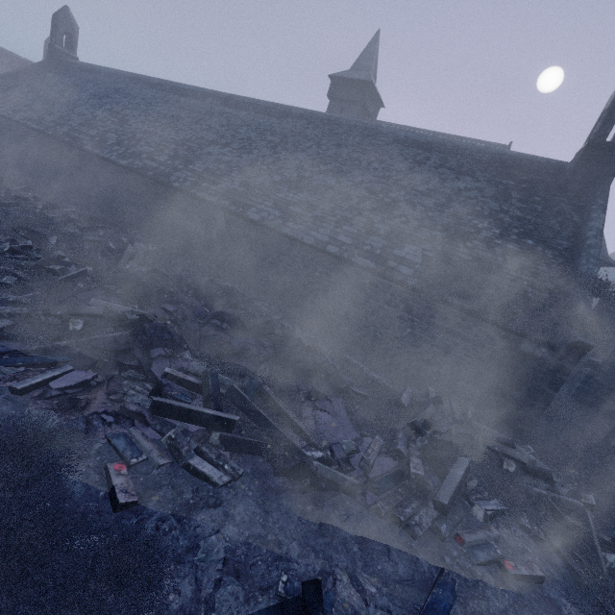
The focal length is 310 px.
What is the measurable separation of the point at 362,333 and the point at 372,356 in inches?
38.1

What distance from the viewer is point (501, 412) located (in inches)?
340

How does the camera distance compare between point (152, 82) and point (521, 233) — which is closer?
point (521, 233)

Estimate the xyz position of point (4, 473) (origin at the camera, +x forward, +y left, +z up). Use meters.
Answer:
(3.37, 3.32, -1.82)

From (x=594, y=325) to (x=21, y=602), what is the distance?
10859 mm

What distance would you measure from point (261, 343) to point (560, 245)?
33.1 ft

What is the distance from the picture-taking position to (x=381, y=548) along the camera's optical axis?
14.0ft

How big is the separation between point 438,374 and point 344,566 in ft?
22.8

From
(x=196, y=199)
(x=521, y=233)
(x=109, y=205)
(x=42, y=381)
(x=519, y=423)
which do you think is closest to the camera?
(x=42, y=381)

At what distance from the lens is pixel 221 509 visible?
159 inches

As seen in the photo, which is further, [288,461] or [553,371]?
[553,371]

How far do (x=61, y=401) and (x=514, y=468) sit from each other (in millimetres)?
8317

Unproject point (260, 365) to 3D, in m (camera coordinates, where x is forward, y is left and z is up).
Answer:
(7.08, 1.07, -1.34)

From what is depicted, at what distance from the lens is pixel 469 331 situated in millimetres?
9141

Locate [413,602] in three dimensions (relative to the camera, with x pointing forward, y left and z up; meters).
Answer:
(3.79, -1.31, -3.63)

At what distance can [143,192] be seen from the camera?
15492 mm

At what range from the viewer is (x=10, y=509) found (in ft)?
10.0

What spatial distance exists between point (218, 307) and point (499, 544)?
8.09 metres

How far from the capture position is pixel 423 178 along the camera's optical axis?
42.0ft

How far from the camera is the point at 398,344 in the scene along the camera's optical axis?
401 inches

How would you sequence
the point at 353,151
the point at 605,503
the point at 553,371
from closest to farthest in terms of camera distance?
the point at 605,503 → the point at 553,371 → the point at 353,151

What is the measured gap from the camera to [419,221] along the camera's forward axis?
11.3 metres

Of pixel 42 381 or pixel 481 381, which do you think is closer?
pixel 42 381
